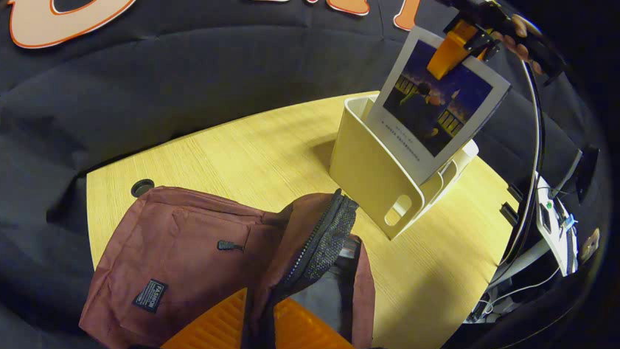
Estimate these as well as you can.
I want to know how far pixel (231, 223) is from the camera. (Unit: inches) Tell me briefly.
12.7 in from the camera.
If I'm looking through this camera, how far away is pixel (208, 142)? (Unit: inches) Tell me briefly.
Pixel (208, 142) sits about 22.4 in away.
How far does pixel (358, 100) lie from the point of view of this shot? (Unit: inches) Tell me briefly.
About 18.3 in from the camera.
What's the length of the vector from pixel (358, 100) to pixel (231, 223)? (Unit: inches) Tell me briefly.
Just about 14.3 in.
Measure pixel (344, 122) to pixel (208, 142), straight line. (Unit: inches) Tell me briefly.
I'd say 13.8 in.
